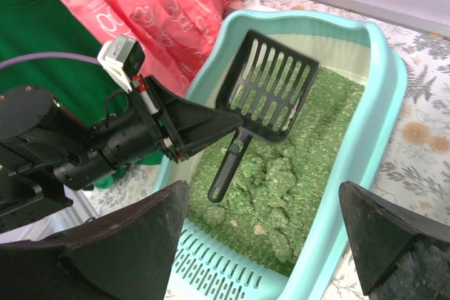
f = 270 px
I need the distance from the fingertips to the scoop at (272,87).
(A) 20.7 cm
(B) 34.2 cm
A

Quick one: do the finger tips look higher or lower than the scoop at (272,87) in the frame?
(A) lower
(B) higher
A

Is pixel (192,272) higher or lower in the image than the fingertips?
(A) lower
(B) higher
A

